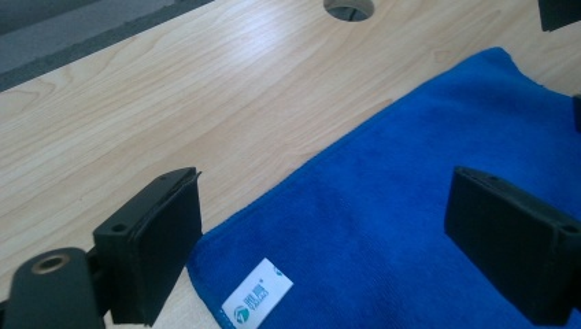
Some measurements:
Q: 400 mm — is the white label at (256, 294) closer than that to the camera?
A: yes
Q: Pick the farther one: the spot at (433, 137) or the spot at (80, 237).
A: The spot at (433, 137), I'd say.
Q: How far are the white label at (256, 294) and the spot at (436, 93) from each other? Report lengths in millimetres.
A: Looks like 193 mm.
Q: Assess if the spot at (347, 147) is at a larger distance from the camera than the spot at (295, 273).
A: yes
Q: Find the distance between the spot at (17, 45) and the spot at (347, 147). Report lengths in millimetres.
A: Roughly 1407 mm in a straight line.
